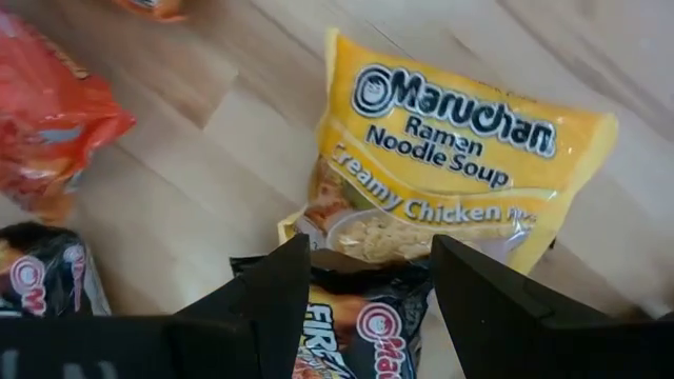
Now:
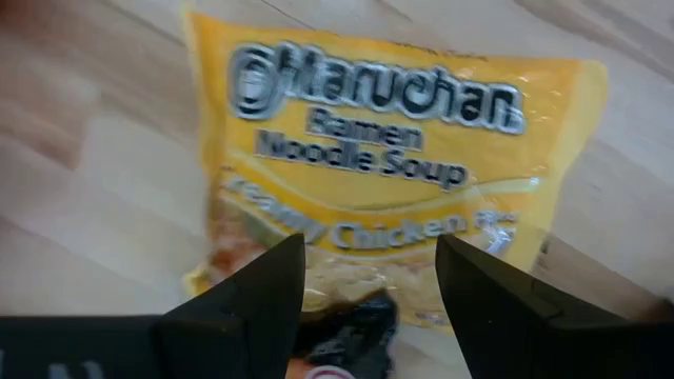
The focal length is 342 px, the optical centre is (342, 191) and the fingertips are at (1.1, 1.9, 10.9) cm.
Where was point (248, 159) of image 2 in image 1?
[356, 143]
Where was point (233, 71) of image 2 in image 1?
[362, 81]
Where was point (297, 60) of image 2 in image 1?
[406, 81]
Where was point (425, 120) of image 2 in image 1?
[487, 137]
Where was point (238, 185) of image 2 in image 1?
[345, 160]
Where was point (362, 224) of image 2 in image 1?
[428, 202]
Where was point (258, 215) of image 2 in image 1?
[355, 184]
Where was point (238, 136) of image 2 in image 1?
[354, 126]
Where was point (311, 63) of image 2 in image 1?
[415, 85]
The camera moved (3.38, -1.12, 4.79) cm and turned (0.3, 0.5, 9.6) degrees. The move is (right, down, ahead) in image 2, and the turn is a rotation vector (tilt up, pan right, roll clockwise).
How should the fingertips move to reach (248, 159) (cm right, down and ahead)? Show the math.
In image 1: (356, 143)
Lens distortion: small
With the camera's turn undone = (356, 143) rotated by (-0.3, -0.5, -9.6) degrees = (345, 143)
Parallax in x = 345 − 248 = 97 px
Pixels from centre = 345 − 342 = 3 px
Depth = (focal length × move right − pixels from centre × move ahead) ÷ parallax = (342 × 3.38 − 3 × 4.79) ÷ 97 = (1155.96 − 14.37) ÷ 97 = 1141.59 ÷ 97 = 11.8 cm
Right of the camera = (x − centre x) × depth ÷ focal length = (248 − 342) × 11.8 ÷ 342 = -3.2 cm
Down from the camera = (y − centre y) × depth ÷ focal length = (159 − 191) × 11.8 ÷ 342 = -1.1 cm
Offset = (right, down, depth) − fingertips = (-3.2, -1.1, 11.8) − (1.1, 1.9, 10.9) = (-4.3, -3.0, 0.9) cm
Would closing now pinch that exact spot? no
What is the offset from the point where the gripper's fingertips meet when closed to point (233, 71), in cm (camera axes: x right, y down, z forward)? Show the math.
In image 1: (362, 81)
Lens distortion: small
With the camera's turn undone = (362, 81) rotated by (-0.3, -0.5, -9.6) degrees = (341, 81)
Parallax in x = 341 − 233 = 108 px
Pixels from centre = 341 − 342 = -1 px
Depth = (focal length × move right − pixels from centre × move ahead) ÷ parallax = (342 × 3.38 − (-1) × 4.79) ÷ 108 = (1155.96 − (-4.79)) ÷ 108 = 1160.75 ÷ 108 = 10.7 cm
Right of the camera = (x − centre x) × depth ÷ focal length = (233 − 342) × 10.7 ÷ 342 = -3.4 cm
Down from the camera = (y − centre y) × depth ÷ focal length = (71 − 191) × 10.7 ÷ 342 = -3.8 cm
Offset = (right, down, depth) − fingertips = (-3.4, -3.8, 10.7) − (1.1, 1.9, 10.9) = (-4.5, -5.7, -0.2) cm
Would closing now pinch that exact spot? no
